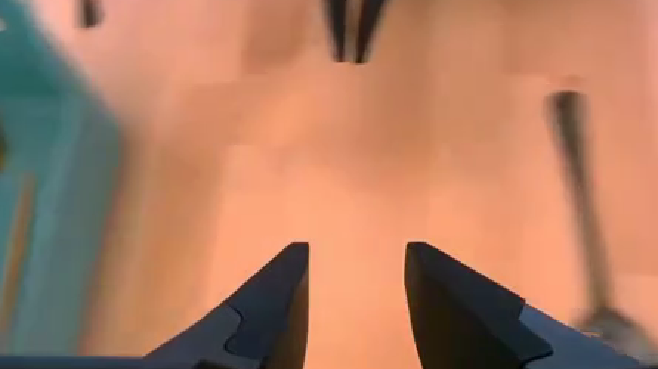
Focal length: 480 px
The spot at 157,21 or the spot at 11,294: which one is nearer the camera?

spot at 11,294

The spot at 157,21 to the spot at 286,6, how far (centimeters)? Leave out the unit.

10.4

what depth is the spot at 181,167 at
Use centimeters. Leave out the unit.

33.3

